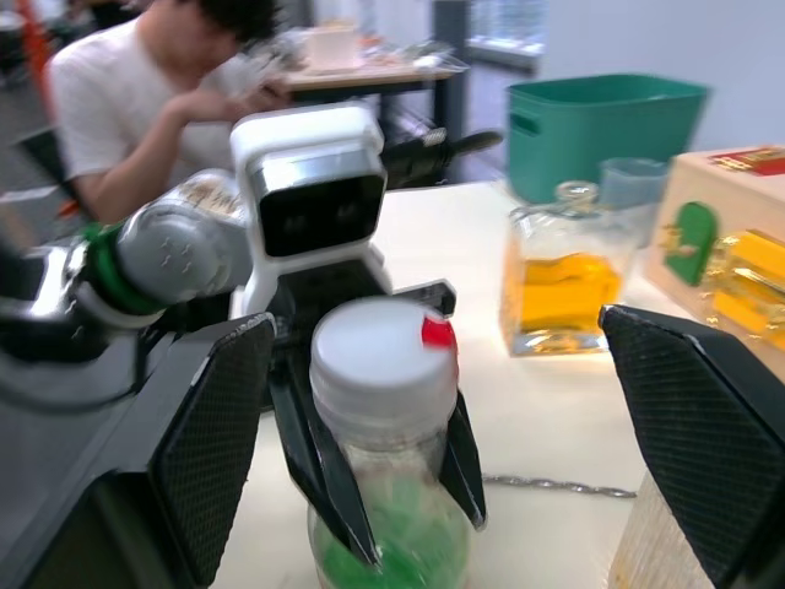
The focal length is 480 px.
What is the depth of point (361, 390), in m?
0.112
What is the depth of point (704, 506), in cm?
6.9
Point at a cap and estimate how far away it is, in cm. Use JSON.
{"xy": [383, 356], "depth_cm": 12.1}
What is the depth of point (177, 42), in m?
0.868
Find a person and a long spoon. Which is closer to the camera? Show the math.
Person: pixel (161, 86), depth ~ 89.4 cm
Long spoon: pixel (578, 488), depth ~ 29.1 cm
Comparison: 29.1 < 89.4
Answer: long spoon
